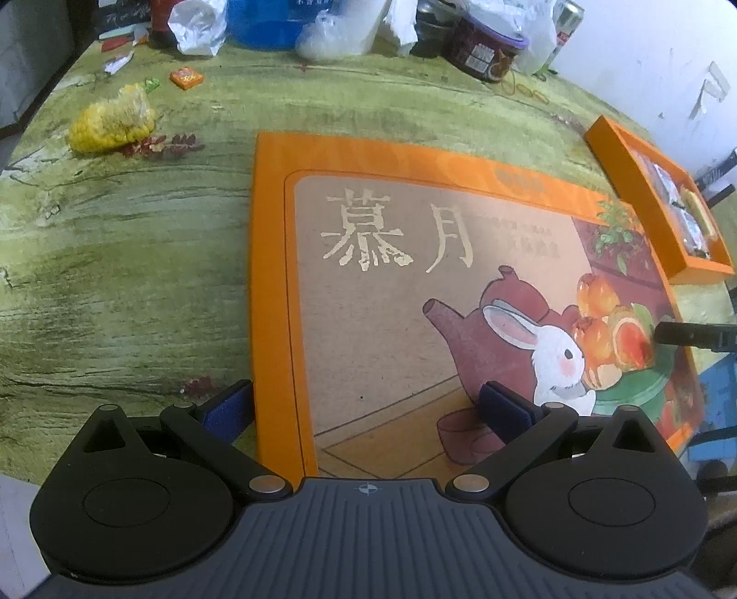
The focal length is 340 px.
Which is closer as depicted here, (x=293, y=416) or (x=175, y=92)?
(x=293, y=416)

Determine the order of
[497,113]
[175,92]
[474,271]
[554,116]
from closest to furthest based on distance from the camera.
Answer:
1. [474,271]
2. [175,92]
3. [497,113]
4. [554,116]

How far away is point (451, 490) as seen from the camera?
6.1 centimetres

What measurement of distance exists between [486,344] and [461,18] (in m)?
0.400

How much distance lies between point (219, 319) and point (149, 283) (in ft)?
0.169

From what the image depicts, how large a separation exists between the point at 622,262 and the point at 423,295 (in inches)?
6.99

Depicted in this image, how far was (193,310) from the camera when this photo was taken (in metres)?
0.179

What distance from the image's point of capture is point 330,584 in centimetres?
3.8

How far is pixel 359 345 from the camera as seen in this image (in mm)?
151

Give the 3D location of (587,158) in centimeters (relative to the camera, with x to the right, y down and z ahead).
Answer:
(29.2, -19.7, 37.0)

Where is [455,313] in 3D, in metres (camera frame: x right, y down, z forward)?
(0.042, 0.004, 0.166)

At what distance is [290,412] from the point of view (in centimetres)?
13.1

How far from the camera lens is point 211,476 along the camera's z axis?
0.199ft

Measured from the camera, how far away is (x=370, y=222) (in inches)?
6.76

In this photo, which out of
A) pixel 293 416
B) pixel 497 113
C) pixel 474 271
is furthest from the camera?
pixel 497 113

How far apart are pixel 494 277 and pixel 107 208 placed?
25.4 centimetres

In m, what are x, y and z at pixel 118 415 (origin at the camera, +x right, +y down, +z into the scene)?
(-0.071, 0.031, 0.076)

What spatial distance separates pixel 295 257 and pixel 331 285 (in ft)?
0.073

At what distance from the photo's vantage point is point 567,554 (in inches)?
1.51

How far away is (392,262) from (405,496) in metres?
0.122

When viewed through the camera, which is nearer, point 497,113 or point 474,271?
point 474,271

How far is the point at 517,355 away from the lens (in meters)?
0.163

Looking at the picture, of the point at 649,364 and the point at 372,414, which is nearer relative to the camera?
the point at 372,414
